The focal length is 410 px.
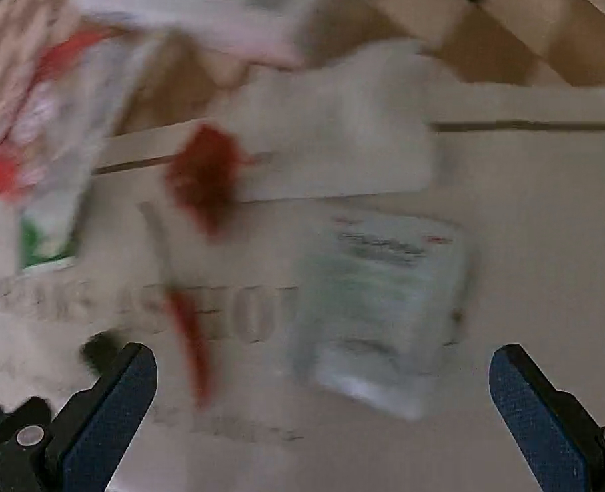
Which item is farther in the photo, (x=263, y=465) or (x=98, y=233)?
(x=98, y=233)

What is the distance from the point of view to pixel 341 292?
193 millimetres

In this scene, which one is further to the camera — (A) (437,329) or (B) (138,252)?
(B) (138,252)

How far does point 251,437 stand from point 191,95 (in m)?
0.205

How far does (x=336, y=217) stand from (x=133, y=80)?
6.91 inches

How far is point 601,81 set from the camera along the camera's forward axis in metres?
0.168

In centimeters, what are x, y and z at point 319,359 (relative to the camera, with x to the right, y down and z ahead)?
(0.8, 5.4, 19.0)

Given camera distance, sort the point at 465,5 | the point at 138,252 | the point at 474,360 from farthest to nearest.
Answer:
the point at 138,252
the point at 465,5
the point at 474,360

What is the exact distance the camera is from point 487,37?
191 millimetres

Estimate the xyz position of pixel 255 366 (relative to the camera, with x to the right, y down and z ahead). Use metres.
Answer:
(-0.024, 0.061, 0.202)

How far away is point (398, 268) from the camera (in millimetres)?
186

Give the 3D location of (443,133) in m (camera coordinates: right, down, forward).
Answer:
(0.070, -0.056, 0.192)

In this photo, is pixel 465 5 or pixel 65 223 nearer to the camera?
pixel 465 5

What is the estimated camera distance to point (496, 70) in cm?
18.8

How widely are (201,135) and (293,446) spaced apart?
170 millimetres

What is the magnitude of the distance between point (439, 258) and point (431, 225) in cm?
1.6

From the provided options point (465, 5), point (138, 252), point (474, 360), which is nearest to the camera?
point (474, 360)

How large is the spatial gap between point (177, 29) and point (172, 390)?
8.75 inches

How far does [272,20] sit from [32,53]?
298 mm

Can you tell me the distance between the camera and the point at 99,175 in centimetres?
26.0

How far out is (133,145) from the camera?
25.5 cm

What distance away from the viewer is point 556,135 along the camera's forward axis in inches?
6.83

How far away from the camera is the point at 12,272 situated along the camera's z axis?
0.276 metres
